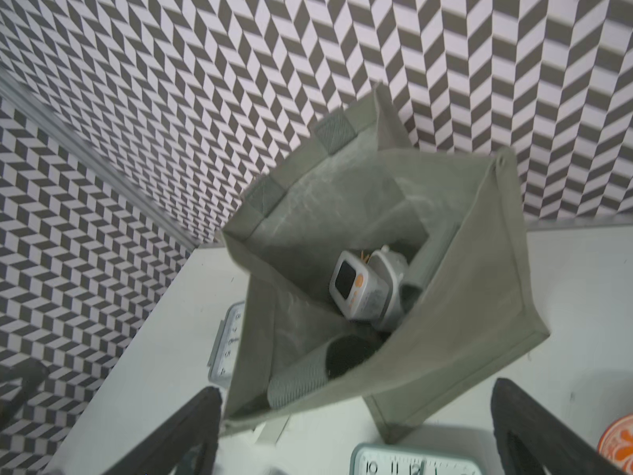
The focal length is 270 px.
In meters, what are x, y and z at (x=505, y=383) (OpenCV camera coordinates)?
(0.062, 0.045, 0.083)

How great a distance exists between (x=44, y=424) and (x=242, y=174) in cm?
69.2

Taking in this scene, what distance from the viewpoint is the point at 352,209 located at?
0.357m

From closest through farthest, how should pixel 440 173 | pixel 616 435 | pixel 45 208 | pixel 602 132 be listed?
pixel 440 173 < pixel 616 435 < pixel 602 132 < pixel 45 208

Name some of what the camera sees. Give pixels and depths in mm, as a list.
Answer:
- small white digital clock [355,287]: 334 mm

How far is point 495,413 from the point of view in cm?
8.2

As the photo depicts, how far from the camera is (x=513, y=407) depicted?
7.3 centimetres

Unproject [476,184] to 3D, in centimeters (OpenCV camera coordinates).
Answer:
(10.4, -3.2, 16.8)

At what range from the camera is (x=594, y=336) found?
30.3cm

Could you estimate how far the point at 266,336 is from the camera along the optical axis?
218 millimetres

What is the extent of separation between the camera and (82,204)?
694 mm

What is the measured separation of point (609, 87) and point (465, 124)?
0.144 metres

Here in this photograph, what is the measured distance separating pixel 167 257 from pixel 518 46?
3.109ft

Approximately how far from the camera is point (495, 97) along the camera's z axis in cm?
32.6

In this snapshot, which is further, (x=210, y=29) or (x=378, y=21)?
(x=210, y=29)

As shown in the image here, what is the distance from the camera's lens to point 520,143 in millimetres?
353

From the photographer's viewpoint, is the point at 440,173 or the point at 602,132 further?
the point at 602,132

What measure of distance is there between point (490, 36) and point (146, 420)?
0.771 m
